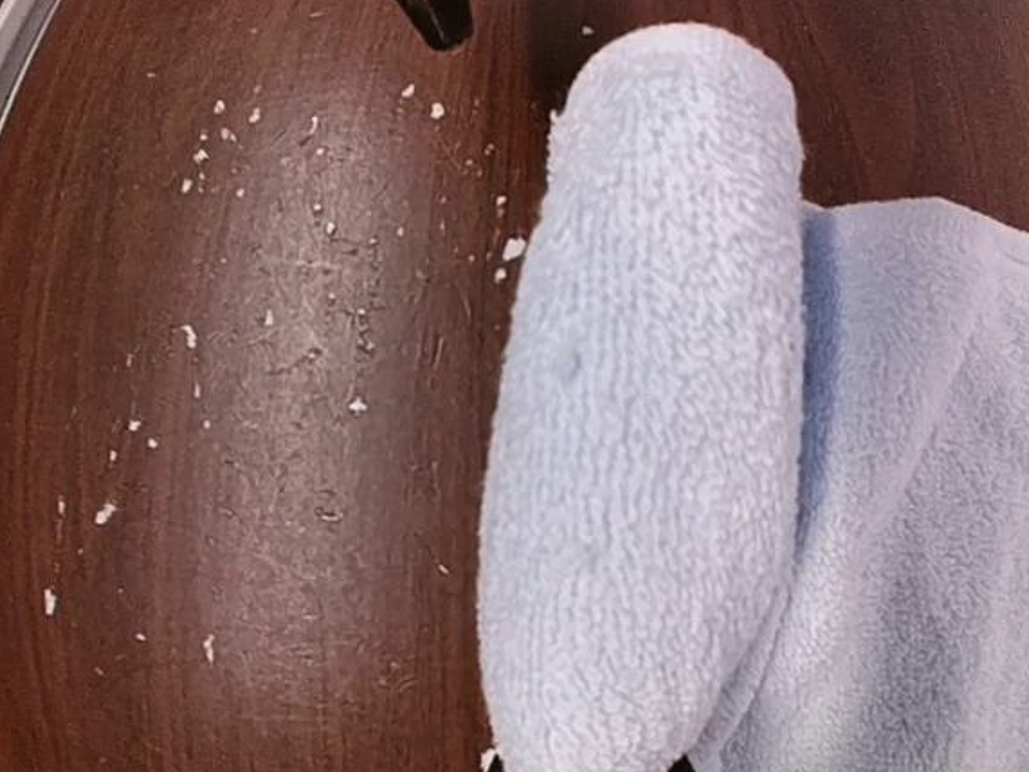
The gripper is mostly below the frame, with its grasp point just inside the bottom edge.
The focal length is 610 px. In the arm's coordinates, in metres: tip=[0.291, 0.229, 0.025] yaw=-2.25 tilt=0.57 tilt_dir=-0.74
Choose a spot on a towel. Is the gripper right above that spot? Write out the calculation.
Towel: at (815, 511)
Going straight down, the gripper lands at: (591, 744)
Gap right in the image ≈ 0.040 m
Gap up in the image ≈ 0.038 m
Image right, in the arm's axes = (cos(yaw), sin(yaw)) = (cos(-2.25), sin(-2.25)) = (-0.628, -0.778)
Image up, in the arm's axes = (-sin(yaw), cos(yaw)) = (0.778, -0.628)
Move = gap right × image right + gap up × image up = 0.040 × (-0.628, -0.778) + 0.038 × (0.778, -0.628) = (0.004, -0.055) m
Target = tip + move = (0.291, 0.229) + (0.004, -0.055) = (0.295, 0.174) m
Length of the move = √(0.004² + (-0.055)²) = 0.055 m
Lined up (within 0.02 m)? 0.055 ≥ 0.02, so no
